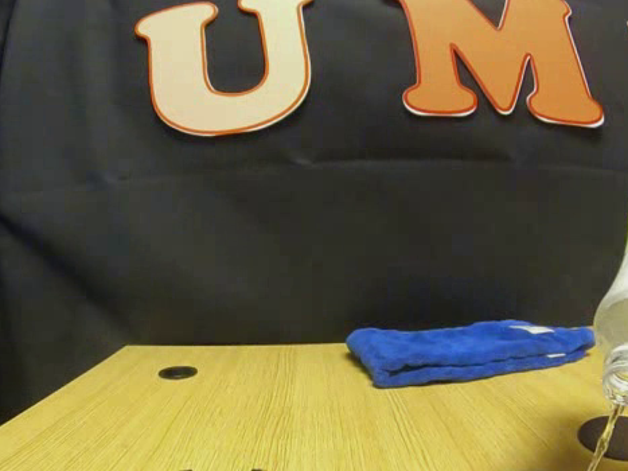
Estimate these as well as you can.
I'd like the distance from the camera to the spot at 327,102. 0.692 metres or so.
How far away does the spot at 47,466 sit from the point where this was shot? Around 0.273 metres.
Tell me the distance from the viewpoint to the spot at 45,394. It's 0.712 metres away.
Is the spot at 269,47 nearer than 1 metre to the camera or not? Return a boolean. True
